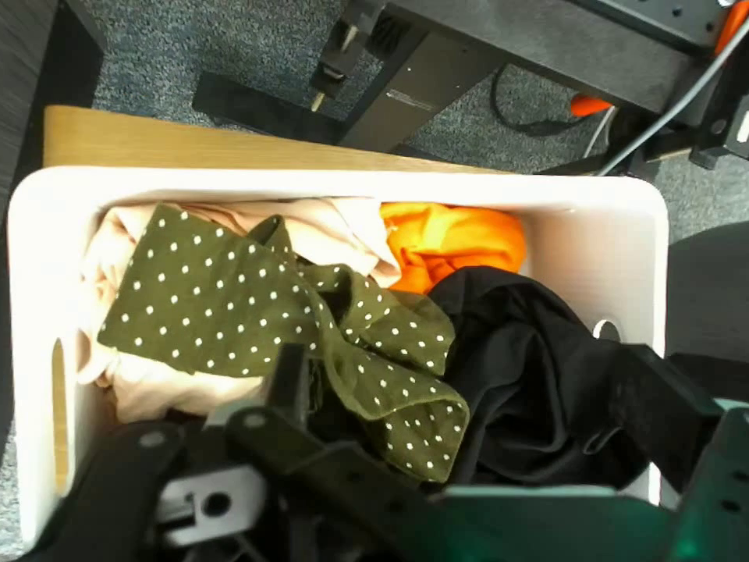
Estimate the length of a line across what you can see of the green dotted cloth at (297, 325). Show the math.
Actual size ~ 21.8 cm
Edge pixels: (133, 256), (457, 393)
Size in pixels = sqrt((457 - 133)**2 + (393 - 256)**2) = 352 px
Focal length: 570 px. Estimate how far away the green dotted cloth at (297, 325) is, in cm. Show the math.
Depth = focal length * actual size / size in pixels = 570 * 21.8 / 352 = 35.3 cm
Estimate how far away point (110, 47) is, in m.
0.986
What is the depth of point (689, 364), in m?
0.587
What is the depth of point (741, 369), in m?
0.532
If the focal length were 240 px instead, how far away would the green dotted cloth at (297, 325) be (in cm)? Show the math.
Depth = focal length * actual size / size in pixels = 240 * 21.8 / 352 = 14.9 cm
